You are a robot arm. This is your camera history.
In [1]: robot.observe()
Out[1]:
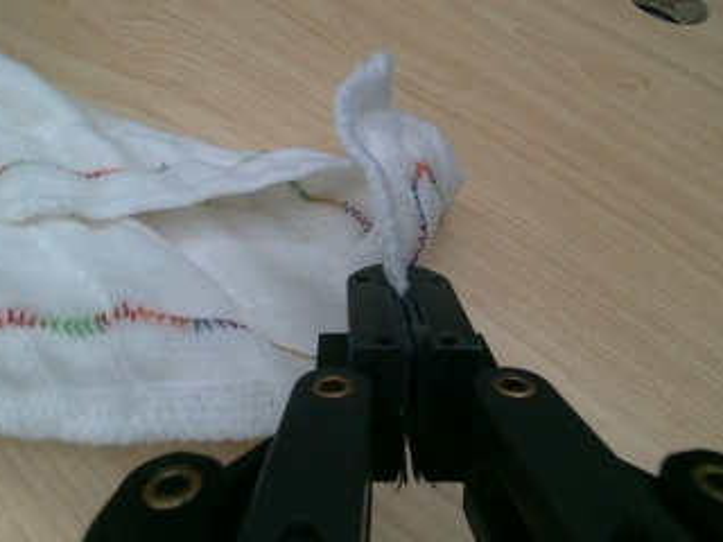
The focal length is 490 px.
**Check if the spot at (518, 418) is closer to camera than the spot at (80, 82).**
Yes

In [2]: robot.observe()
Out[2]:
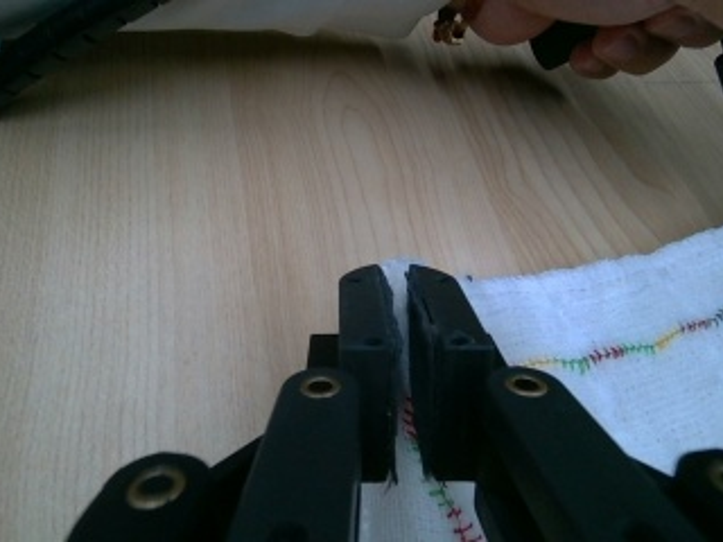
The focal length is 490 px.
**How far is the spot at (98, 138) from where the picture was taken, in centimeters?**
I'd say 17.1 centimeters.

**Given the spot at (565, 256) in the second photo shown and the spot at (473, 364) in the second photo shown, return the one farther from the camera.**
The spot at (565, 256) in the second photo shown, it's more distant.

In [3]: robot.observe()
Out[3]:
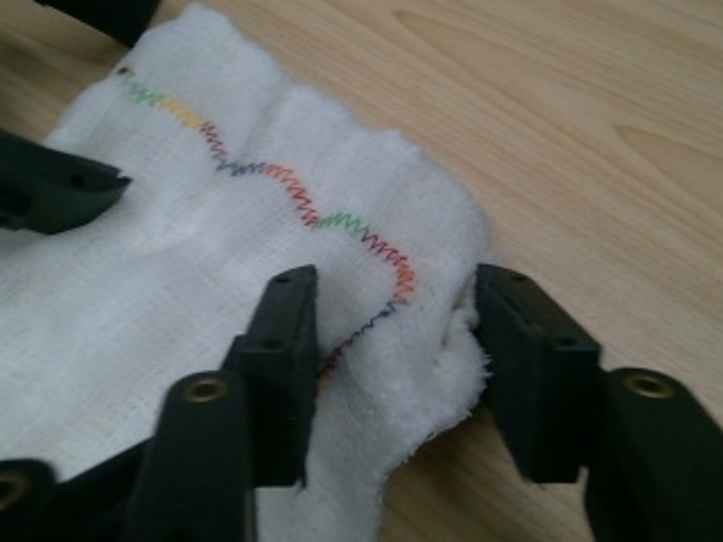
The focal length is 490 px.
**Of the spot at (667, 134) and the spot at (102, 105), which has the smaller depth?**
The spot at (102, 105).

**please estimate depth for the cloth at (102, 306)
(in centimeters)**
Approximately 8.9 centimeters.

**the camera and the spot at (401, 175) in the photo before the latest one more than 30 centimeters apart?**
No

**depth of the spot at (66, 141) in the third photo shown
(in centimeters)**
10.6 centimeters.

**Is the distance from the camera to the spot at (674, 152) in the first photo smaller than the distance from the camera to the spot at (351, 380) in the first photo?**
No

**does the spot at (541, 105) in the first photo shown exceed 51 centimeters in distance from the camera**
No

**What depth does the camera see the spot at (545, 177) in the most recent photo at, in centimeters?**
Maybe 13.0 centimeters.

